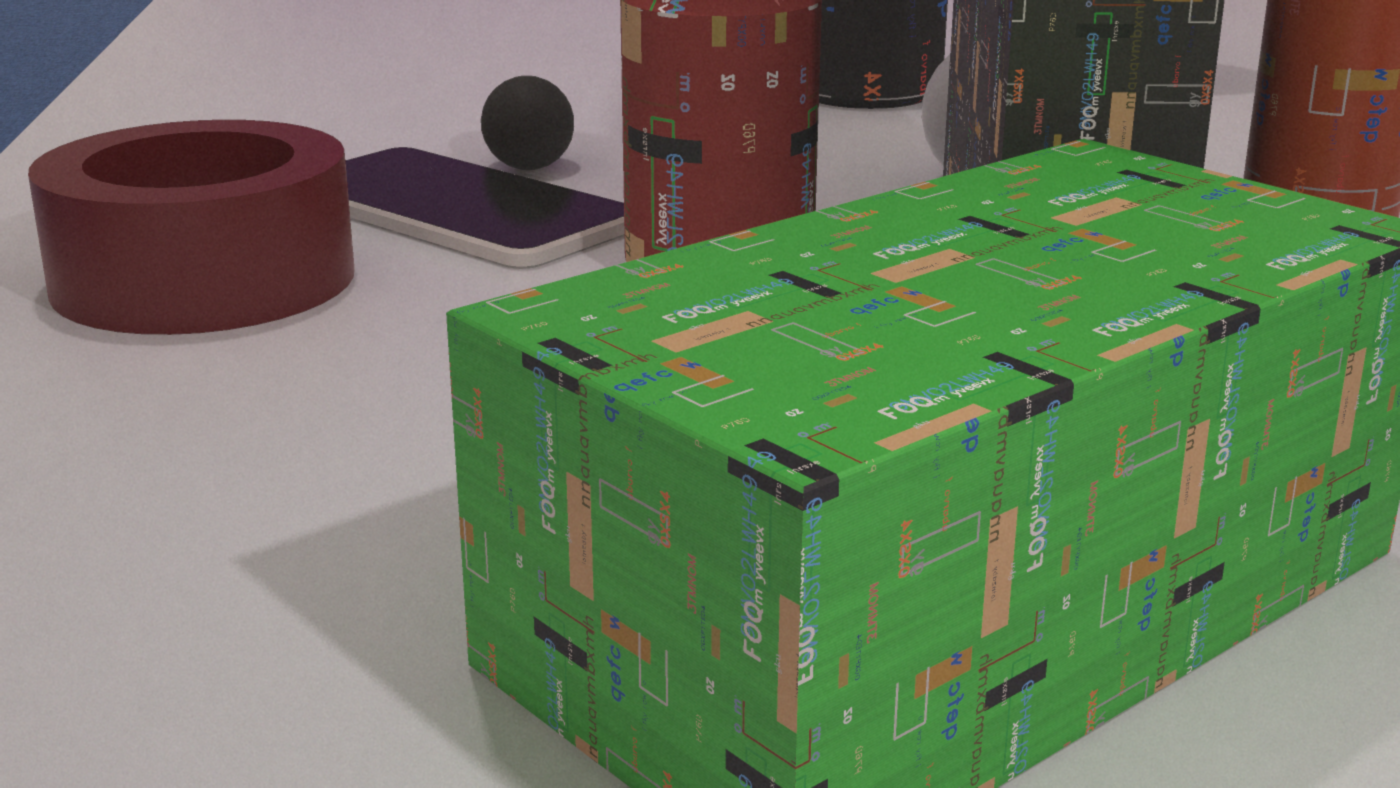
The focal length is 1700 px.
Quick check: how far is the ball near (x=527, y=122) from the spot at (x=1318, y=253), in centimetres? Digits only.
43.1
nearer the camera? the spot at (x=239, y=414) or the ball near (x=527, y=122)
spot at (x=239, y=414)
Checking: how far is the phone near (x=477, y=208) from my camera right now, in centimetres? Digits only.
70.5
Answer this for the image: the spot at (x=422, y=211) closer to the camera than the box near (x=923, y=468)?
no
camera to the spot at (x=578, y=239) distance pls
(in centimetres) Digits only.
67.5
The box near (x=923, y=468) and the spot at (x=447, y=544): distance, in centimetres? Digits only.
18.7
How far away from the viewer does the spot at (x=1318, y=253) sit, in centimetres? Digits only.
40.0
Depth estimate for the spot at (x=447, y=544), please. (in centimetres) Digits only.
45.8
